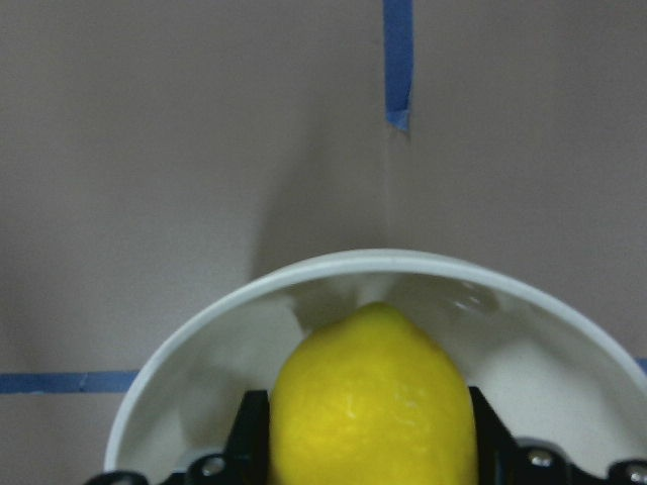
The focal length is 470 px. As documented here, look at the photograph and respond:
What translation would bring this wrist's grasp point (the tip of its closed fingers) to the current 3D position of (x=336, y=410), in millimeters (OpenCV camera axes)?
(-9, -13, -34)

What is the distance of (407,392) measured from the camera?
0.415 feet

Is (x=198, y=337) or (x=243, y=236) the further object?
(x=243, y=236)

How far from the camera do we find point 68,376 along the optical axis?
0.202 meters

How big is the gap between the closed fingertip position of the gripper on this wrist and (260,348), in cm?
4.2

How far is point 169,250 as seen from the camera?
18.4 centimetres

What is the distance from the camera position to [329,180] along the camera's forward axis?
172 millimetres

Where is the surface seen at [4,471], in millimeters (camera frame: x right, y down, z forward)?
(-151, 108, 218)

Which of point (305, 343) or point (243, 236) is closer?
point (305, 343)

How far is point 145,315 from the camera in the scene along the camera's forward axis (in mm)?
192

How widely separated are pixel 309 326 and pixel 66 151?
11.4 cm

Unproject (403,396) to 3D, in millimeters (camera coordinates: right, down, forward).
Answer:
(21, 41, 126)

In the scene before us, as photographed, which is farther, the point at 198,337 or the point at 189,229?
the point at 189,229

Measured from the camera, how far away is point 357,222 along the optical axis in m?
0.175

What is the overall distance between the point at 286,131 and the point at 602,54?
0.356 feet

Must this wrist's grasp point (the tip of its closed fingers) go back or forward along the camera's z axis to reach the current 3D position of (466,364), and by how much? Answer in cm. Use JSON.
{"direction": "forward", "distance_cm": 2.3}

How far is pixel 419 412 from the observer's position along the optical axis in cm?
12.6

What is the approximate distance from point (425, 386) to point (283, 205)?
8.3cm

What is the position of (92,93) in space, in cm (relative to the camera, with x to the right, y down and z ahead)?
(-8.5, -5.4, 17.1)

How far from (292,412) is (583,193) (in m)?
0.125

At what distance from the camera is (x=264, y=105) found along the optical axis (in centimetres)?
16.7

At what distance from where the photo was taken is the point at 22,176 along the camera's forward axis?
0.181 meters

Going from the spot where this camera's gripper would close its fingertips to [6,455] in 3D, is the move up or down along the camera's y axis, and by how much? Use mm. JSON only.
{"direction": "down", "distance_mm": 41}

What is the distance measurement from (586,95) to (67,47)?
0.597ft

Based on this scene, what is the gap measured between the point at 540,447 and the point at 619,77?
0.121 metres
